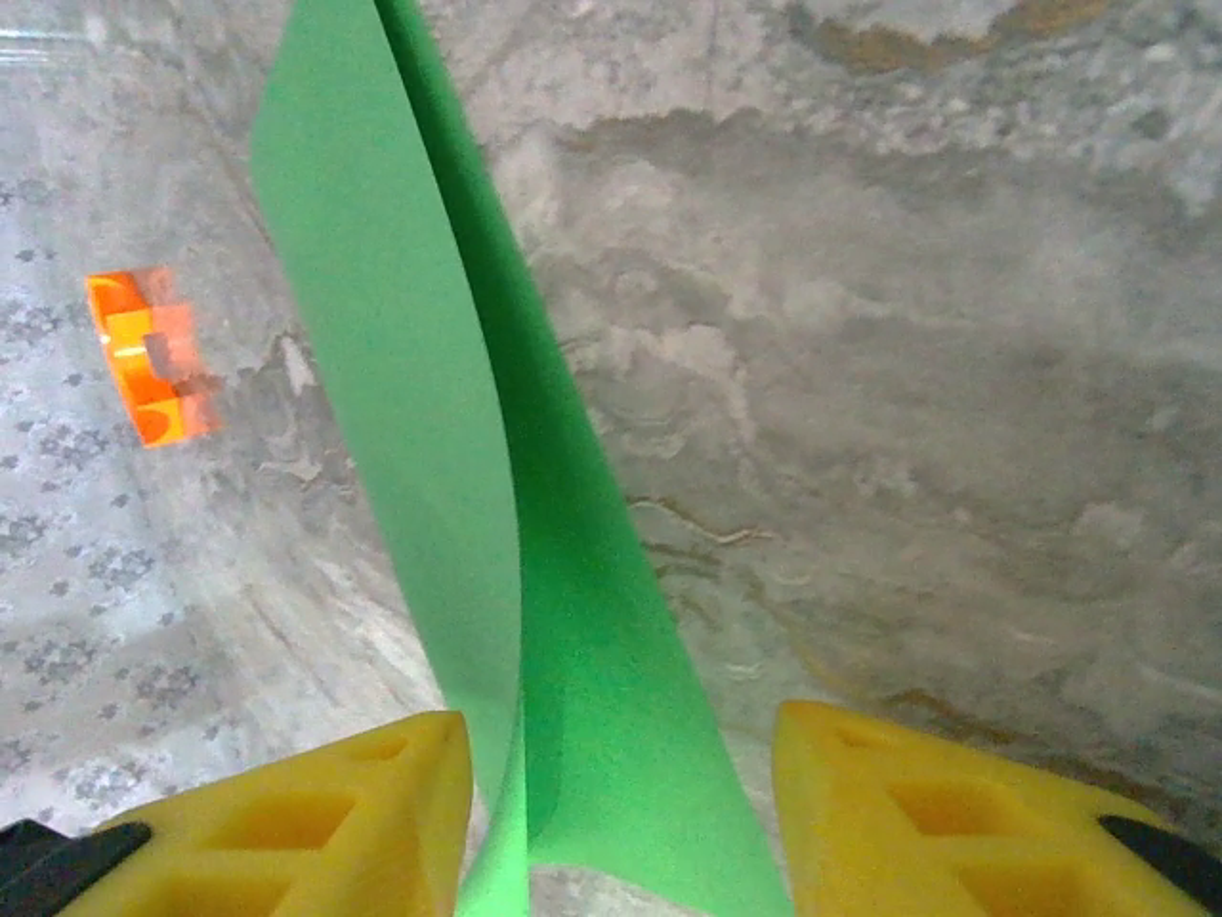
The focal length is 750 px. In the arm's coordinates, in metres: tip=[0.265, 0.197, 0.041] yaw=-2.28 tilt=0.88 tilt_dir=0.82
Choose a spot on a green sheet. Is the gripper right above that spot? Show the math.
Green sheet: pixel (604, 772)
Spot straight below the gripper: (759, 654)
Gap right in the picture ≈ -0.036 m
Gap up in the picture ≈ -0.050 m
Picture right, in the arm's axes = (cos(yaw), sin(yaw)) = (cos(-2.28), sin(-2.28)) = (-0.651, -0.759)
Picture up, in the arm's axes = (-sin(yaw), cos(yaw)) = (0.759, -0.651)
Move = gap right × picture right + gap up × picture up = -0.036 × (-0.651, -0.759) + (-0.050) × (0.759, -0.651) = (-0.015, 0.060) m
Target = tip + move = (0.265, 0.197) + (-0.015, 0.060) = (0.250, 0.257) m
Distance to move = √((-0.015)² + 0.060²) = 0.062 m
Lined up (within 0.02 m)? 0.062 ≥ 0.02, so no
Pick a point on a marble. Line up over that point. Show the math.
Marble: pixel (884, 300)
Spot straight below the gripper: (759, 654)
Gap right in the picture ≈ 0.013 m
Gap up in the picture ≈ 0.054 m
Picture right, in the arm's axes = (cos(yaw), sin(yaw)) = (cos(-2.28), sin(-2.28)) = (-0.651, -0.759)
Picture up, in the arm's axes = (-sin(yaw), cos(yaw)) = (0.759, -0.651)
Move = gap right × picture right + gap up × picture up = 0.013 × (-0.651, -0.759) + 0.054 × (0.759, -0.651) = (0.033, -0.045) m
Target = tip + move = (0.265, 0.197) + (0.033, -0.045) = (0.298, 0.152) m
Distance to move = √(0.033² + (-0.045)²) = 0.056 m
Lined up before moving (within 0.02 m)? 0.056 ≥ 0.02, so no
